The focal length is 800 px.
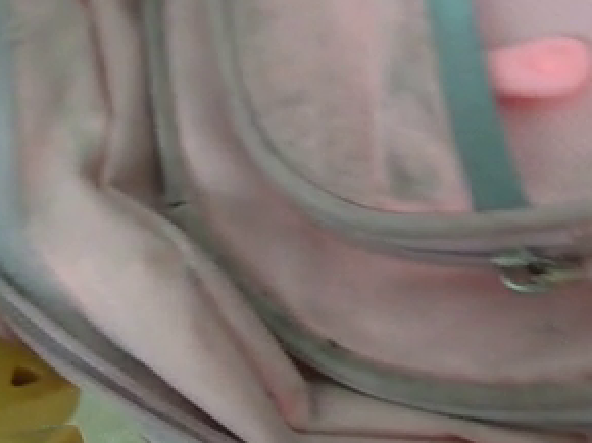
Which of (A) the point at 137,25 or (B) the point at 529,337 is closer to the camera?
(B) the point at 529,337

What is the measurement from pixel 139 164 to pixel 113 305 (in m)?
0.035

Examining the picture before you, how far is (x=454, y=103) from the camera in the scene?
0.506 feet

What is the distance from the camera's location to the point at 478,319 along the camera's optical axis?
0.147m

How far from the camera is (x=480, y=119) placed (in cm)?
15.1

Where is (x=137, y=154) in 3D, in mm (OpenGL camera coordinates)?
(-35, 15, -181)

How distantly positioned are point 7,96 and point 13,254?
0.040 m

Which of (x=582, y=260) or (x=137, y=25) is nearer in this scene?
(x=582, y=260)

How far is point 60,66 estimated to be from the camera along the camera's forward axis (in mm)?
192

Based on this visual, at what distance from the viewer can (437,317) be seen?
0.492 feet

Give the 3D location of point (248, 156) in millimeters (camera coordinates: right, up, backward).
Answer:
(-10, 14, -167)

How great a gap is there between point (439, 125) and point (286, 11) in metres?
0.045

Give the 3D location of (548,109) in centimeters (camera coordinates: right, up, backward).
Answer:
(4.9, 2.2, -15.0)

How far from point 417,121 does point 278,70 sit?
33mm

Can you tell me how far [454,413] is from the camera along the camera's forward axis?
0.481 feet

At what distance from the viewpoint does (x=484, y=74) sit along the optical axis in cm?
15.3

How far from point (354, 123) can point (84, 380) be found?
0.247 feet

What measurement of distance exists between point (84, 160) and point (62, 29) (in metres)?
0.040

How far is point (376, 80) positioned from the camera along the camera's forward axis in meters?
0.163

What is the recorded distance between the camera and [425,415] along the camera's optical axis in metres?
0.150
